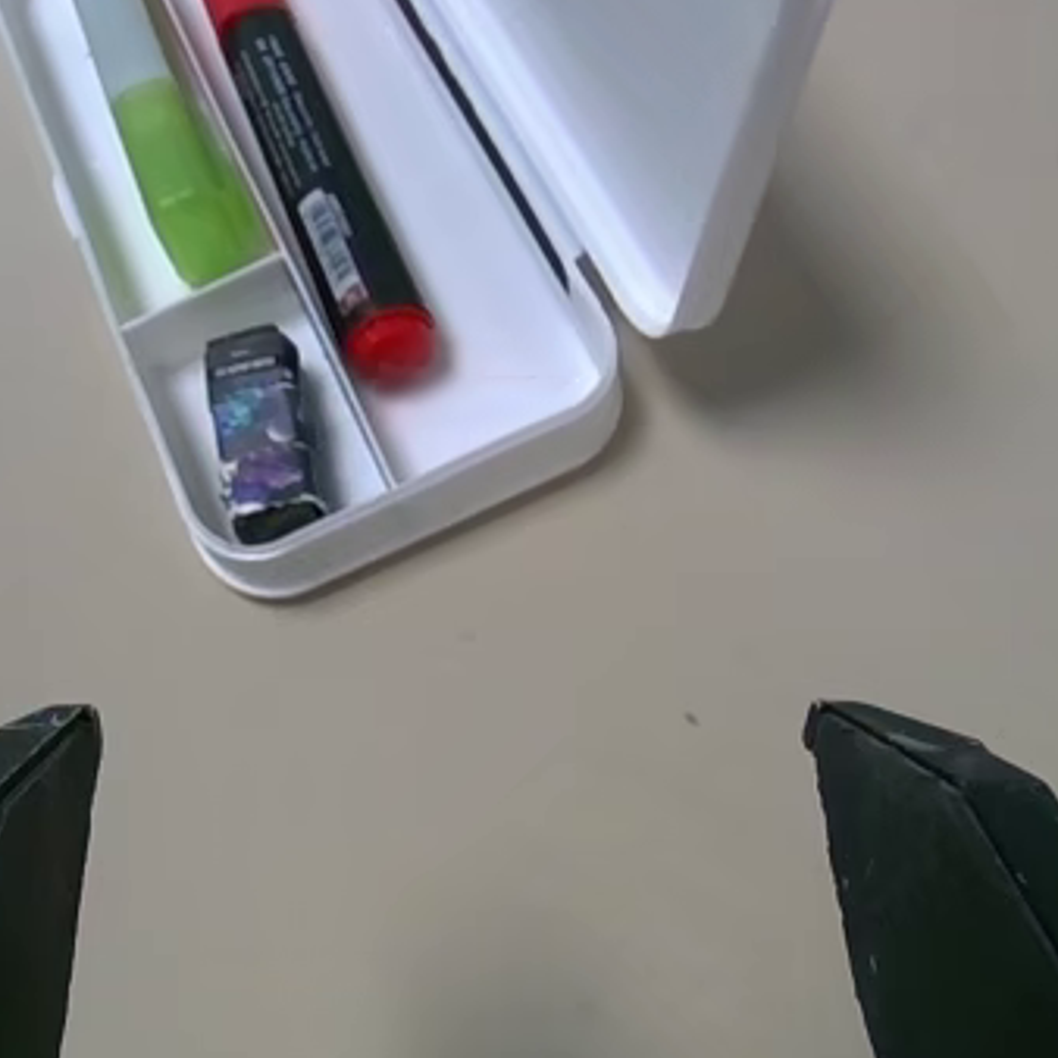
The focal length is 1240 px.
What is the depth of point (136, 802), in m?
0.222
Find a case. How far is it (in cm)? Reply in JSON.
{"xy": [561, 98], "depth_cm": 23.0}
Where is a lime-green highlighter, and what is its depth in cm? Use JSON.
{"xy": [195, 195], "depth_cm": 24.6}
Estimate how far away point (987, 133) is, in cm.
23.6
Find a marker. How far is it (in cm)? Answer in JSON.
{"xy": [383, 320], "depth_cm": 23.2}
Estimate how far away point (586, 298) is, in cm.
22.8
